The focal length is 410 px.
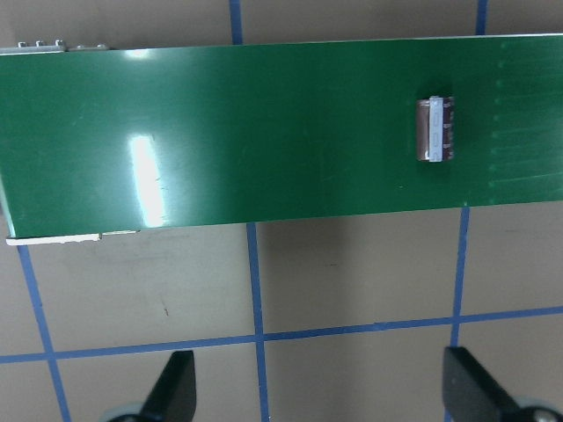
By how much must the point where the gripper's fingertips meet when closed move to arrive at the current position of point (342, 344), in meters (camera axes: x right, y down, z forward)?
(0.058, 0.105, 0.335)

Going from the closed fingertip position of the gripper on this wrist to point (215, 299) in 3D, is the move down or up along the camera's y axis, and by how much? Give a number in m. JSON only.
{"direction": "down", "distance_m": 0.043}

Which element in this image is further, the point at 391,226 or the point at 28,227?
the point at 391,226

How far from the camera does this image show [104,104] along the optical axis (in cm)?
33.3

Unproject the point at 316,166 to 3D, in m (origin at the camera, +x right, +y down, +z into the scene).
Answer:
(0.028, -0.039, 0.363)

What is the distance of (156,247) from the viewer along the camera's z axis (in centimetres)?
44.1

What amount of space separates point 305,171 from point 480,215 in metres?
0.23

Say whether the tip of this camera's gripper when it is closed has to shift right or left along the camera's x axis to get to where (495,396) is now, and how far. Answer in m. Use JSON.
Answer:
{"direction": "right", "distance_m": 0.046}

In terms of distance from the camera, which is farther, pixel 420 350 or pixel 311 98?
pixel 420 350

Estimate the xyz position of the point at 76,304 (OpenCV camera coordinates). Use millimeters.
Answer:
(-233, 105, 452)

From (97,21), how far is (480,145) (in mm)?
372

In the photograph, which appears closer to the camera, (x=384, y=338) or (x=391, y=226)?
(x=391, y=226)

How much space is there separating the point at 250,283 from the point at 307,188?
6.01 inches

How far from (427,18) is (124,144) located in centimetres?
31.2

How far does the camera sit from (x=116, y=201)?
1.161 ft

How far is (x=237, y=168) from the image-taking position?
1.169ft

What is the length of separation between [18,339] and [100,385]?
0.347 feet

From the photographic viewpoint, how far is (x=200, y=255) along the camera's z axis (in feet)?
1.47

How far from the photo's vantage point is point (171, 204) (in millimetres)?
359

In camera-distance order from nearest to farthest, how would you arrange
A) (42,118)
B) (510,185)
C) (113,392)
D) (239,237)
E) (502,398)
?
(502,398)
(42,118)
(510,185)
(239,237)
(113,392)

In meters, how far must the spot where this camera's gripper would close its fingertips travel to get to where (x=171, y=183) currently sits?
0.24

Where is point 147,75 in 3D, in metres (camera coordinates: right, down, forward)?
(-0.112, -0.110, 0.330)

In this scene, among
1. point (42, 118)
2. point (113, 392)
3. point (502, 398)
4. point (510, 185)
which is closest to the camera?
point (502, 398)

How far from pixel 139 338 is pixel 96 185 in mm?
209

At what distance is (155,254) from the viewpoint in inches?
17.44

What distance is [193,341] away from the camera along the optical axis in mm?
477

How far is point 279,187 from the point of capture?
1.193 feet
